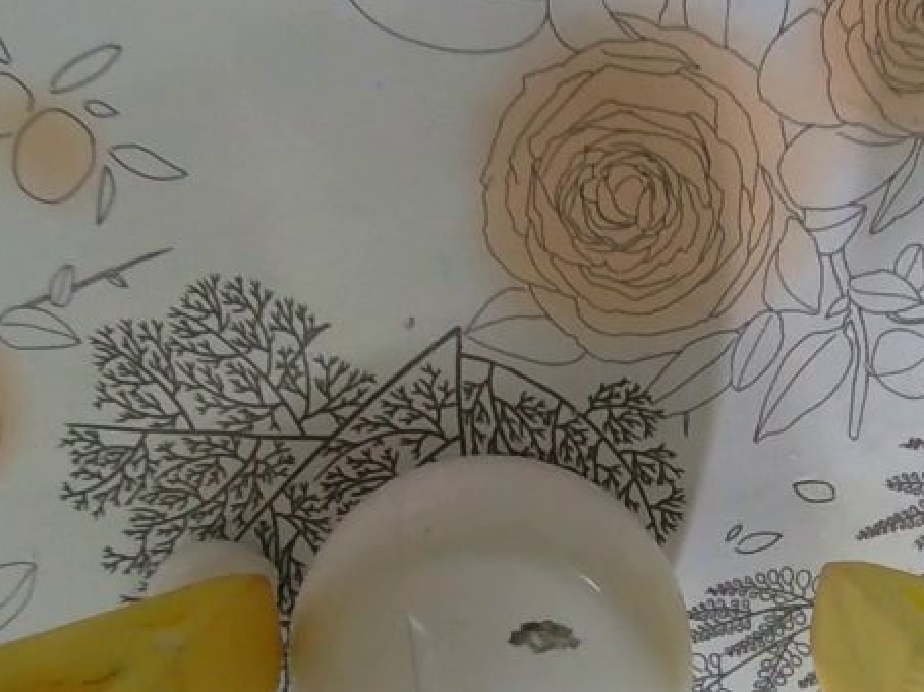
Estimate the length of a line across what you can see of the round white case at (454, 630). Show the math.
Actual size ~ 4.7 cm
Opposite edges: (294, 630), (688, 630)
Apparent size = 688 - 294 = 394 px
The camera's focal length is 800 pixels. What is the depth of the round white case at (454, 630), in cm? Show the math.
Distance = focal length * actual size / apparent size = 800 * 4.7 / 394 = 9.5 cm
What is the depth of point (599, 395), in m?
0.106
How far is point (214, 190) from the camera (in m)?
0.106
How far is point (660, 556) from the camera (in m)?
0.097
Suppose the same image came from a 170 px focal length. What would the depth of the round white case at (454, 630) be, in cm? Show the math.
Distance = focal length * actual size / apparent size = 170 * 4.7 / 394 = 2.0 cm
